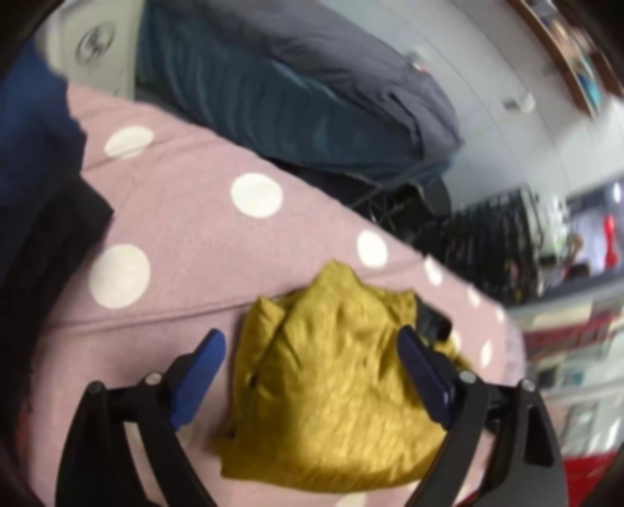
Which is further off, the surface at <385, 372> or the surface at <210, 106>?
The surface at <210, 106>
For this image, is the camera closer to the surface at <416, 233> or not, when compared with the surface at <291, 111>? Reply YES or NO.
NO
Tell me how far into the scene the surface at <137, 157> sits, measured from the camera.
~0.203 m
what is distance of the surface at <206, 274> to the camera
~0.224 m
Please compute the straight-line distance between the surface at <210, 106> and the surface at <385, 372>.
~1.034 m
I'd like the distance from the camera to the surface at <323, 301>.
~0.198 m
